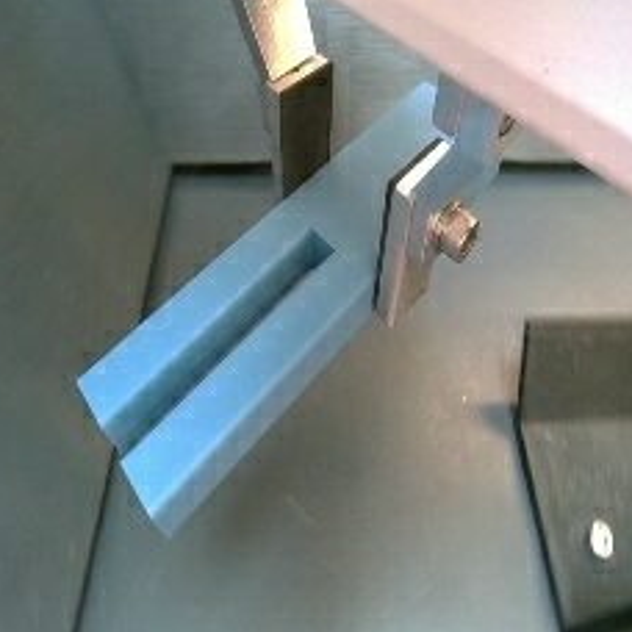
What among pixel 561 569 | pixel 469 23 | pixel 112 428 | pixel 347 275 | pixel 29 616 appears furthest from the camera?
pixel 561 569

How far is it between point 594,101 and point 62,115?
0.262m

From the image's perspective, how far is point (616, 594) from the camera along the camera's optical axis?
183 millimetres

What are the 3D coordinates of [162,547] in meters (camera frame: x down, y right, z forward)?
(0.081, -0.071, 0.198)

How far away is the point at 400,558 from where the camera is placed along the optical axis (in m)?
0.197

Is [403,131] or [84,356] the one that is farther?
[84,356]

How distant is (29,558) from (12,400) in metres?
0.049

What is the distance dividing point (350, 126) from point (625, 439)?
21.2 centimetres

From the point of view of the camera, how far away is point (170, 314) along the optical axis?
0.437ft

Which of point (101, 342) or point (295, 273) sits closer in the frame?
point (295, 273)

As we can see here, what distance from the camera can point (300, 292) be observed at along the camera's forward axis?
0.140 meters

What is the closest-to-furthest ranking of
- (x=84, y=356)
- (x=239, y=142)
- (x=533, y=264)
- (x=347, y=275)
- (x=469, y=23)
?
(x=469, y=23), (x=347, y=275), (x=84, y=356), (x=533, y=264), (x=239, y=142)

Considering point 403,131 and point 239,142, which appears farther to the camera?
point 239,142

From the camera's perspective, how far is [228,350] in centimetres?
14.2

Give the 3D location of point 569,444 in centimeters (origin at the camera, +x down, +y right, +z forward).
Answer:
(4.8, 12.7, 21.4)

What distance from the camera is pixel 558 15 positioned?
0.205 feet

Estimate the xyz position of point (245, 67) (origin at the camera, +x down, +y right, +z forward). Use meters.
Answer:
(-0.124, -0.047, 0.293)

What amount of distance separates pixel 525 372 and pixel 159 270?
214mm

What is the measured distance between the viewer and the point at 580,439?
21.5 cm

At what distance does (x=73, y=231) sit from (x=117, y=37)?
0.401 ft

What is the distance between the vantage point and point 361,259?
14.5 centimetres

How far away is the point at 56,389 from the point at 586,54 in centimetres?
21.5

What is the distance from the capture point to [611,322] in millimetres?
211
